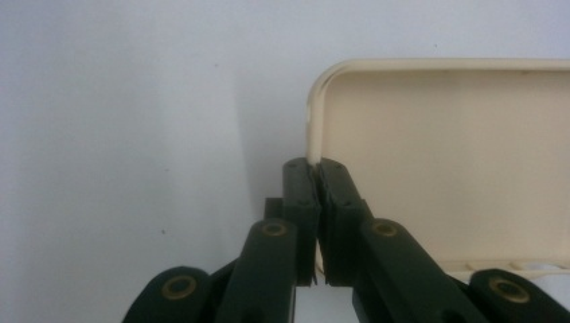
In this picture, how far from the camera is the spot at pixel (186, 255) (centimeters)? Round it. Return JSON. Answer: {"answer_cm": 13}
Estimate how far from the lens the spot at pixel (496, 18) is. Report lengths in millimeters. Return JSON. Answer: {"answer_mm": 191}
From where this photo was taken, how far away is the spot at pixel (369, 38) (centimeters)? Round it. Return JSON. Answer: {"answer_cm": 17}
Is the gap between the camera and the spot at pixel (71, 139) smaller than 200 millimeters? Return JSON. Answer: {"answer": true}
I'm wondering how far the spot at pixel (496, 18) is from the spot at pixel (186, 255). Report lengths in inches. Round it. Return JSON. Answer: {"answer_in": 9}
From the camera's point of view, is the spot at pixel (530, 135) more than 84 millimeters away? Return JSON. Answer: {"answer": true}
